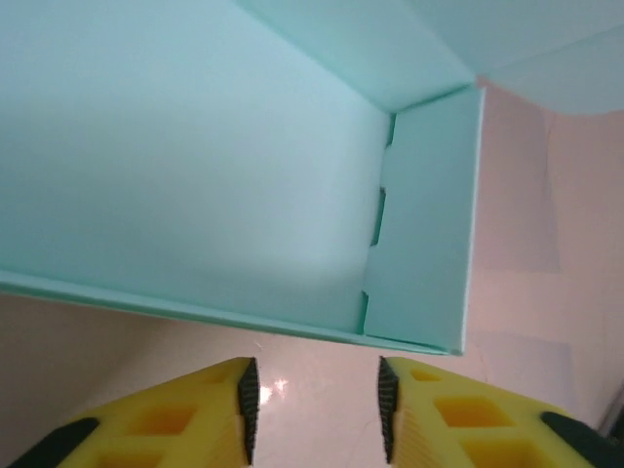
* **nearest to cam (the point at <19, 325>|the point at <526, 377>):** point at <19, 325>
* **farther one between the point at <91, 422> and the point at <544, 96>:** point at <544, 96>
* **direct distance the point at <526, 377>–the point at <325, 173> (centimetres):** 21.9
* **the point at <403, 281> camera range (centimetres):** 14.5
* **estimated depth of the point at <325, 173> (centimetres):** 14.8
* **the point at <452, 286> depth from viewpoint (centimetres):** 13.1
